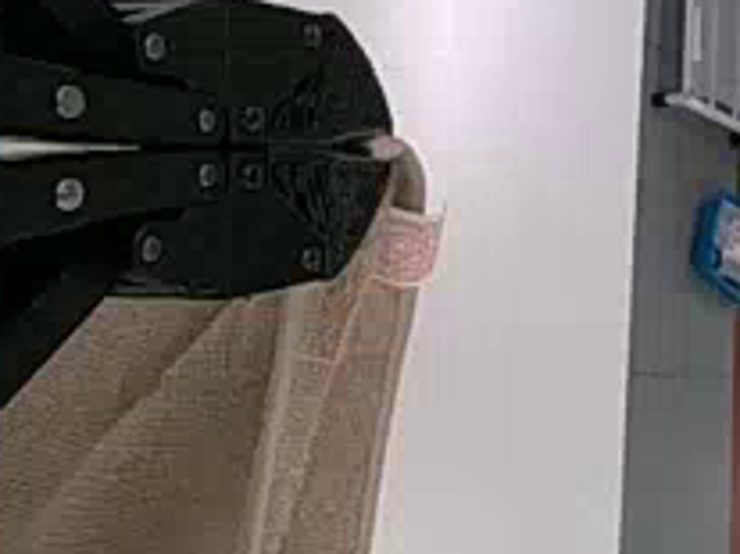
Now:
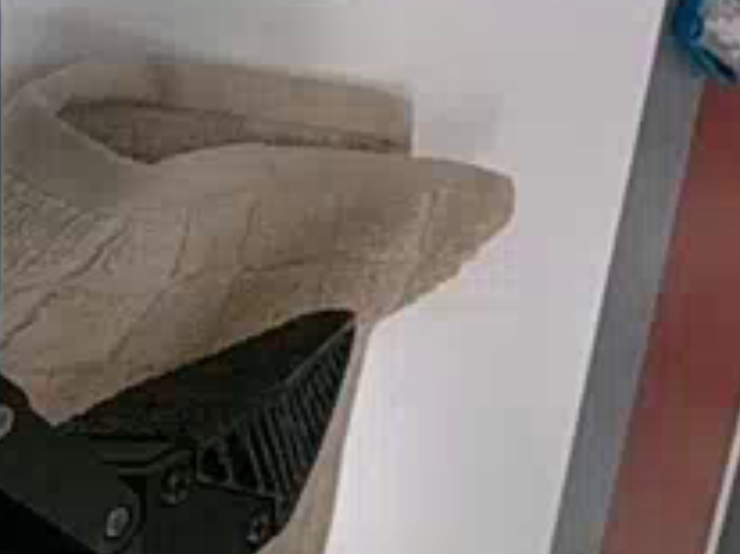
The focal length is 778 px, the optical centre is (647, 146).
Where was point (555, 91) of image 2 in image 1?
[549, 216]
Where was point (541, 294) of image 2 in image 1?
[561, 413]
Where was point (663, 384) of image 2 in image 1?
out of view
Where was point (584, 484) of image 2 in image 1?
out of view
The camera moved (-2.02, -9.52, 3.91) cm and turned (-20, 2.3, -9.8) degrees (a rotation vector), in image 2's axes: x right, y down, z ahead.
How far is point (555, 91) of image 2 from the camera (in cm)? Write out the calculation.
Match in image 1: (549, 216)
Lens distortion: small
With the camera's turn undone = (549, 216) rotated by (20, -2.3, 9.8) degrees = (526, -81)
Disparity in y = -81 - 91 = -172 px
Pixels from centre = -81 - 146 = -227 px
Depth = (focal length * move down - pixels from centre * move ahead) / disparity = (778 * (-9.52) - (-227) * 3.91) / (-172) = (-7406.56 - (-887.57)) / (-172) = -6518.99 / (-172) = 37.9 cm
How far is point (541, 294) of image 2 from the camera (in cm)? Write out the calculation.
Match in image 1: (561, 413)
Lens distortion: small
With the camera's turn undone = (561, 413) rotated by (20, -2.3, 9.8) degrees = (515, 114)
Disparity in y = 114 - 294 = -180 px
Pixels from centre = 114 - 146 = -32 px
Depth = (focal length * move down - pixels from centre * move ahead) / disparity = (778 * (-9.52) - (-32) * 3.91) / (-180) = (-7406.56 - (-125.12)) / (-180) = -7281.44 / (-180) = 40.5 cm
